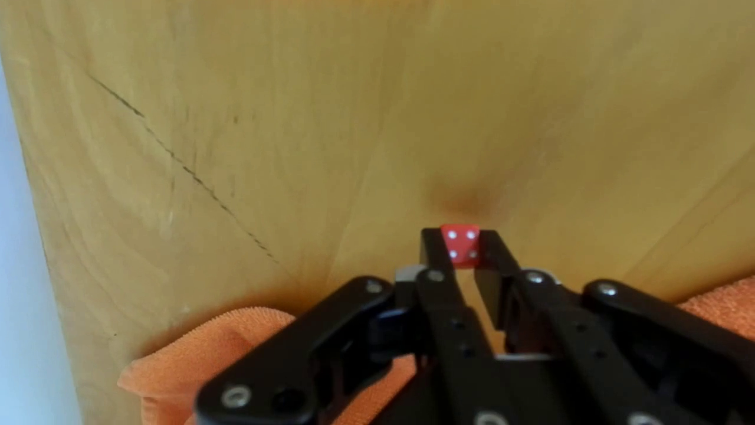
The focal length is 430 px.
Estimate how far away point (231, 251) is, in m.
0.212
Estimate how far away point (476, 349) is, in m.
0.089
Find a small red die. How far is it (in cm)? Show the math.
Position in the image: (461, 242)
Endpoints: (460, 225), (460, 268)
Size in the image = 268 - 225 = 43 px
True size ≈ 1.7 cm
Depth = focal length * true size / size in the image = 430 * 1.7 / 43 = 17.0 cm
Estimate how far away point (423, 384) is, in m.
0.088
